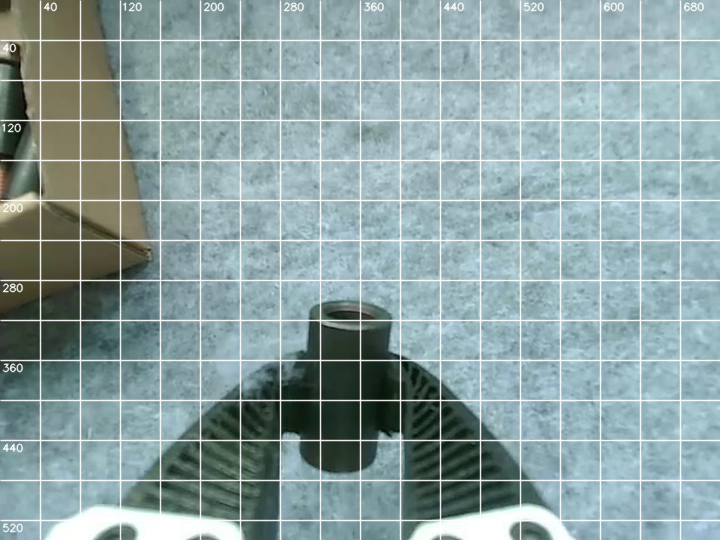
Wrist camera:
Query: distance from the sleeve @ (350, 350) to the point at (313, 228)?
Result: about 71 mm
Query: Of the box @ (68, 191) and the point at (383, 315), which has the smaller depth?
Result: the point at (383, 315)
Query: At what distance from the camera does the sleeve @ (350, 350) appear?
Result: about 107 mm
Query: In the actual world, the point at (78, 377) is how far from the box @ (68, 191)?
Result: about 64 mm
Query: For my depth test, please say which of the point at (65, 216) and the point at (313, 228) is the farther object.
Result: the point at (313, 228)
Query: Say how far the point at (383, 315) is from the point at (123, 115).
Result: about 138 mm
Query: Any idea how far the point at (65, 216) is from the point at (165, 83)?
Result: about 79 mm
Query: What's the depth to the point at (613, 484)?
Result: about 141 mm
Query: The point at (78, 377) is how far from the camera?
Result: about 166 mm
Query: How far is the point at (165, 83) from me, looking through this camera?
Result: about 190 mm
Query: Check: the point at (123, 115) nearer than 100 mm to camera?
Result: no
